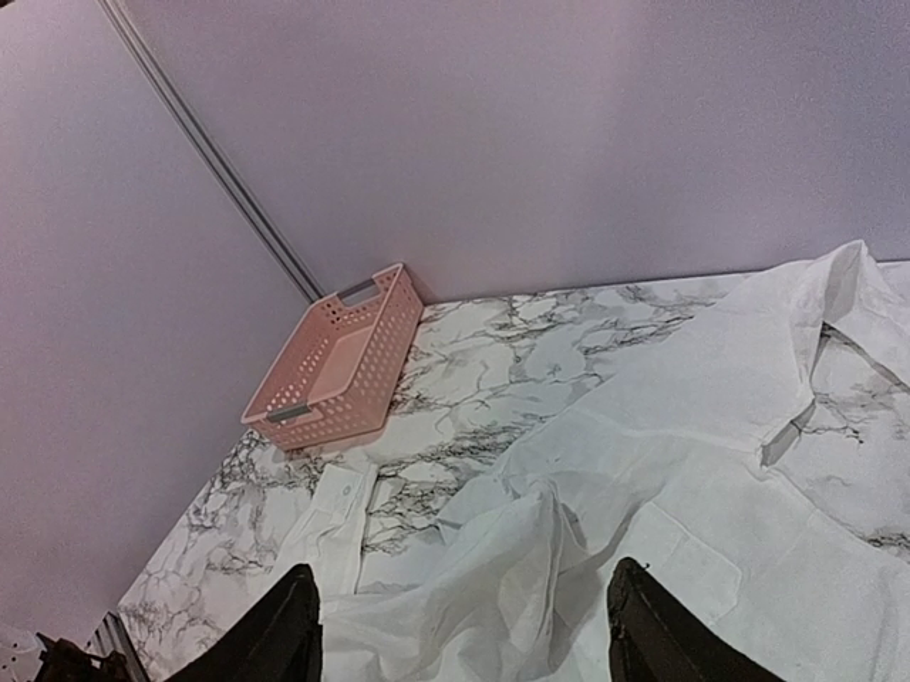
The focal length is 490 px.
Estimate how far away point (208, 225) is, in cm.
79.1
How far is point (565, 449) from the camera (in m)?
0.410
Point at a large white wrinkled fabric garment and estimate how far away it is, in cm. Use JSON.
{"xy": [649, 472], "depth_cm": 35.0}
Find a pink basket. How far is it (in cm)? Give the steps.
Pixel: (320, 368)
Edges: (295, 448), (403, 269)
Apparent span = √((403 - 295)² + (448 - 269)²) = 209 px
Physical span ≈ 31.5 cm
Distance from the camera = focal length × physical span / apparent span = 490 × 31.5 / 209 = 73.9 cm
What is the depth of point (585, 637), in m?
0.278
